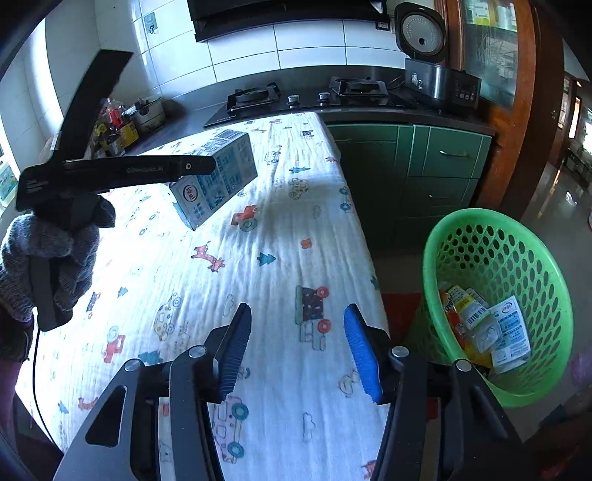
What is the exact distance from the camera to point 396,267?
107.6 cm

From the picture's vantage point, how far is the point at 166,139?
26.53 inches

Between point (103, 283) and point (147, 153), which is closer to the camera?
point (103, 283)

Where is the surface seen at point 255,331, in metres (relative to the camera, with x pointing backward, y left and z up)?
(-0.174, 0.032, -0.064)

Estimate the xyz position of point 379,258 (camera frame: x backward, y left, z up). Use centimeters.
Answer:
(-111.9, -43.2, -3.2)

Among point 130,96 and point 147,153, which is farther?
point 130,96

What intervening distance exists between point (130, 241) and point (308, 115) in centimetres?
51.0

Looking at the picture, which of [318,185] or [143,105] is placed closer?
[318,185]

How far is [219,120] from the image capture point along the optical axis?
0.66 meters

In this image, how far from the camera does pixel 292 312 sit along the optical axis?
18.2cm

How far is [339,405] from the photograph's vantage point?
0.421 feet

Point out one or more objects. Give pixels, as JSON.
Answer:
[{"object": "basket", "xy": [500, 296]}]

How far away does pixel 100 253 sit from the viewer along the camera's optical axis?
0.27m

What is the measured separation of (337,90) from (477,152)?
61.9cm

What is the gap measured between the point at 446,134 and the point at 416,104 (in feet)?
0.57

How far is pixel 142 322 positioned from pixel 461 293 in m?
0.40

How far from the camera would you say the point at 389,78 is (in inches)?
33.33

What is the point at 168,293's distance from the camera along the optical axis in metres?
0.21
